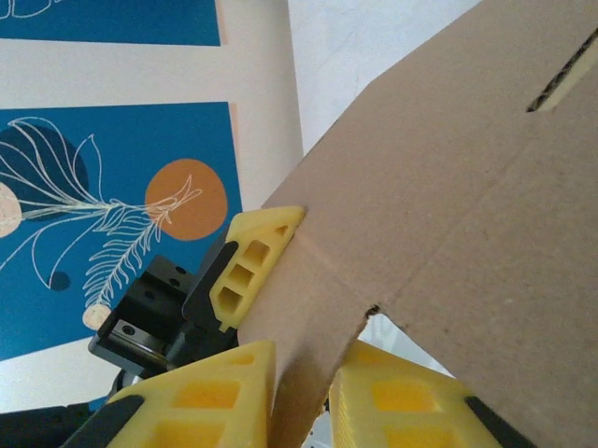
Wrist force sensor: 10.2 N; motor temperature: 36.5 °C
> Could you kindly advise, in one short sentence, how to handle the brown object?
Hold it gently but firmly by the edge so that it doesn't bend or tear.
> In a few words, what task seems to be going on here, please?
Gripping or folding a cardboard piece
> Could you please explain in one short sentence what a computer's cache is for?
A cache keeps frequently used data close at hand so that it can be reached faster.
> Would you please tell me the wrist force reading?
10.2 N
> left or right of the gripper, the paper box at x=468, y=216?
right
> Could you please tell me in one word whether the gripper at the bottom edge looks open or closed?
Closed
